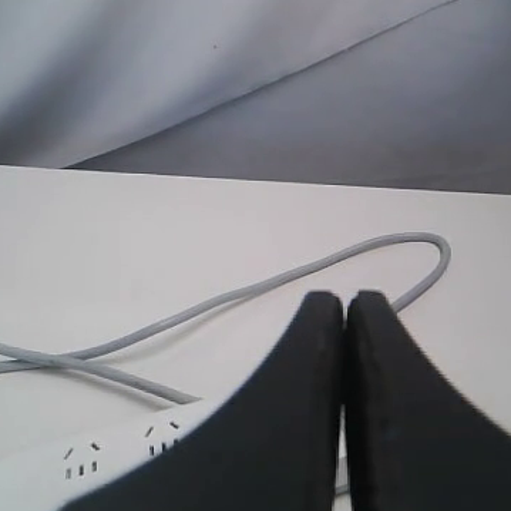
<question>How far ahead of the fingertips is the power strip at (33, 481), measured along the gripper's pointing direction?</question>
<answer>0.18 m</answer>
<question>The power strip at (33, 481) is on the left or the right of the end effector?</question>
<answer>left</answer>
